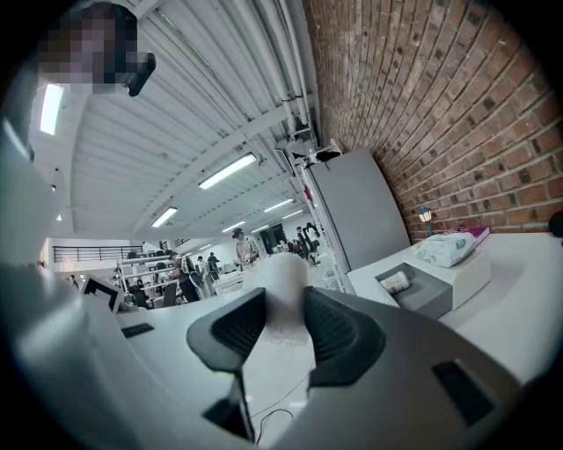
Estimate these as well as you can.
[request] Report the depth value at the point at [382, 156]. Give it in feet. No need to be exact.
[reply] 3 ft from the camera.
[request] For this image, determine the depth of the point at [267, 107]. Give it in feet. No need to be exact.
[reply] Its depth is about 5 ft.
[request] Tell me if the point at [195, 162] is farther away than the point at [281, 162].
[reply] no
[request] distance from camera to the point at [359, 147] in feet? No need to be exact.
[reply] Maybe 3 ft.
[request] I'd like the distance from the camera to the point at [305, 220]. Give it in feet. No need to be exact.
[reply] Somewhere near 15 ft.
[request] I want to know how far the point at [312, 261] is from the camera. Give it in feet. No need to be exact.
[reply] It's about 15 ft away.
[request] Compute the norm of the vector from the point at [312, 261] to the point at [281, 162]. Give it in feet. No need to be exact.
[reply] Around 11 ft.
